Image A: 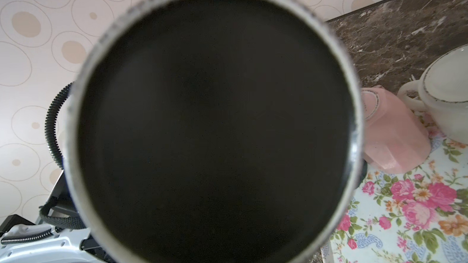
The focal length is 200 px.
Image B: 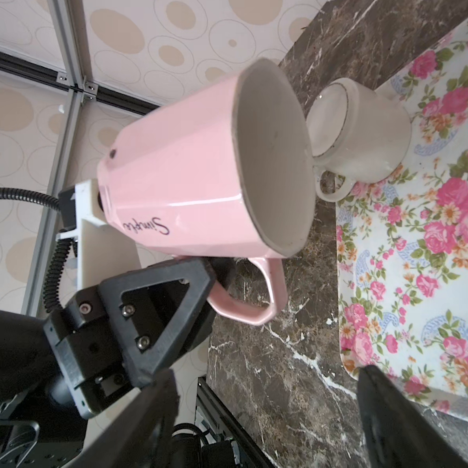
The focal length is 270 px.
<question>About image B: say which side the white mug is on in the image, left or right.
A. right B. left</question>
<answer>A.</answer>
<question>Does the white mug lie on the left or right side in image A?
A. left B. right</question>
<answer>B.</answer>
